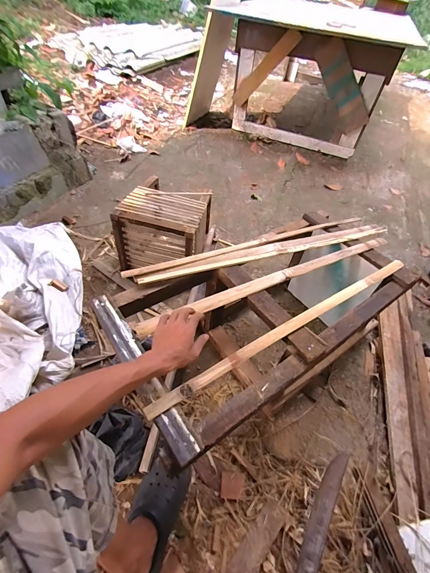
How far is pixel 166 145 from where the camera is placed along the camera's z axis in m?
2.12

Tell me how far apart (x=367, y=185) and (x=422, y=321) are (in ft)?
3.69

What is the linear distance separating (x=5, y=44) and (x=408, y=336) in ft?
7.07

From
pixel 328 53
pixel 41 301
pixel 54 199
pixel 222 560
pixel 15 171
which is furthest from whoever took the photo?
pixel 328 53

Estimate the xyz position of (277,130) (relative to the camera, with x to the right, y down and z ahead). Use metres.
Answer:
(0.479, -1.195, 2.222)

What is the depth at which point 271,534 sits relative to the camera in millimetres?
712

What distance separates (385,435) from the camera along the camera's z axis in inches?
35.07

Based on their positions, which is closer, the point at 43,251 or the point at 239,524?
the point at 239,524

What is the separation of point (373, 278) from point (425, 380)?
0.43 metres

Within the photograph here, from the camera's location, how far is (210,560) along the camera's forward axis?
0.69 meters

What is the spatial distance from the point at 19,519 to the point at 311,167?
222.7 centimetres

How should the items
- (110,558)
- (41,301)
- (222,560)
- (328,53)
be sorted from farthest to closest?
(328,53) → (41,301) → (222,560) → (110,558)

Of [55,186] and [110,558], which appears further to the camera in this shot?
[55,186]

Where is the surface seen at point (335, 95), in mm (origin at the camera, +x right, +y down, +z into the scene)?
(792, -1249, 1901)

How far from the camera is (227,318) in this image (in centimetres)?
113.3

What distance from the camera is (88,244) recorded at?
1.34 metres

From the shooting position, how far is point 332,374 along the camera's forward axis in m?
1.00

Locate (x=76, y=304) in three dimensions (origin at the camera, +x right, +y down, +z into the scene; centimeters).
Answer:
(-51.2, 6.6, 107.1)

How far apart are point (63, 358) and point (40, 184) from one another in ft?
3.26

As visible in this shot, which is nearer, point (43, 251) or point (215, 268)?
point (215, 268)

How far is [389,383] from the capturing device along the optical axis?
38.20 inches

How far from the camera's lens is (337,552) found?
68.5 cm

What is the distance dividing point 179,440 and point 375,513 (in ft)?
1.77
